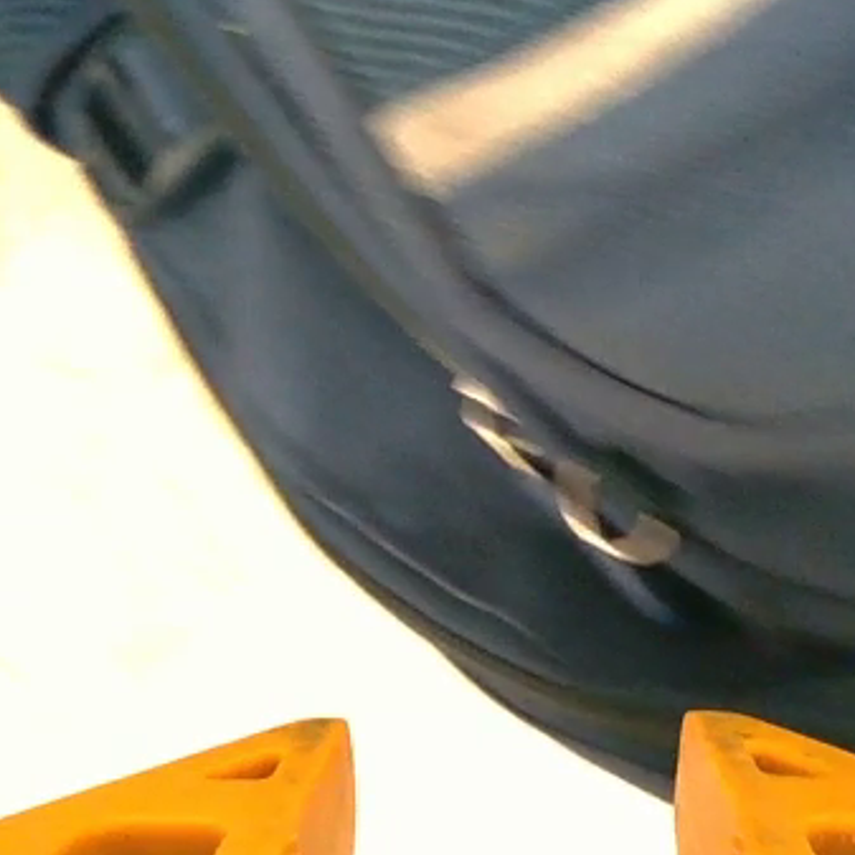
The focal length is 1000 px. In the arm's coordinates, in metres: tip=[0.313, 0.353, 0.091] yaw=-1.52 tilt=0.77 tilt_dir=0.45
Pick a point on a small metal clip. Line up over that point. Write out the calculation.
Small metal clip: pixel (594, 523)
Where the gripper would land: (686, 709)
Error right in the image: about 0.001 m
Error up in the image: about 0.025 m
Image right, in the arm's axes = (cos(yaw), sin(yaw)) = (cos(-1.52), sin(-1.52)) = (0.051, -0.999)
Image up, in the arm's axes = (-sin(yaw), cos(yaw)) = (0.999, 0.051)
Move = error right * image right + error up * image up = 0.001 * (0.051, -0.999) + 0.025 * (0.999, 0.051) = (0.025, 0.000) m
New position = tip + move = (0.313, 0.353) + (0.025, 0.000) = (0.338, 0.353) m
Length of the move = sqrt(0.025^2 + 0.000^2) = 0.025 m
Already lined up (within 0.02 m)? 0.025 >= 0.02, so no
